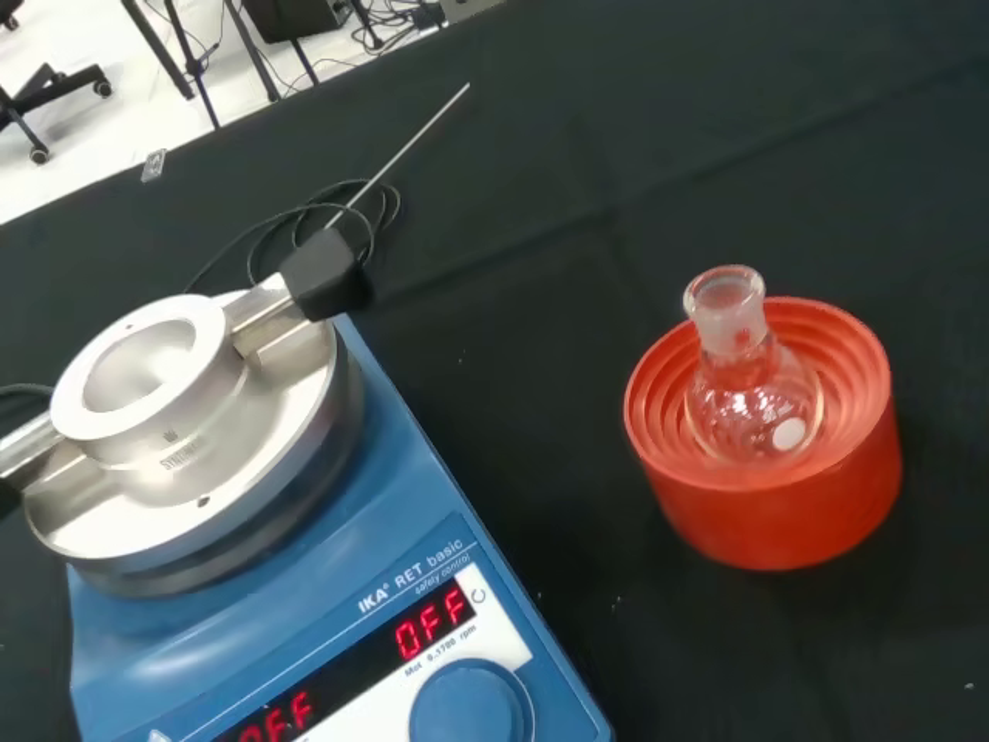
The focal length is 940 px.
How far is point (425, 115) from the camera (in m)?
0.694
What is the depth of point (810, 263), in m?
0.449
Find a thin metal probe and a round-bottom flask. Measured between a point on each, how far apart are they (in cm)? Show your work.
Thin metal probe: pixel (411, 141), depth ≈ 66.9 cm
Round-bottom flask: pixel (750, 388), depth ≈ 33.2 cm
Offset across the image ≈ 22.6 cm
Depth offset = 66.9 - 33.2 = 33.7 cm
Distance = √(offset across the image² + depth offset²) = √(22.6² + 33.7²) = 40.6 cm
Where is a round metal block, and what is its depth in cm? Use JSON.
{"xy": [172, 419], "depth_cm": 35.2}
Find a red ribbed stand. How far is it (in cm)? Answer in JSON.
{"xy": [773, 495], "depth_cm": 31.3}
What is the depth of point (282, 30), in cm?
296.8
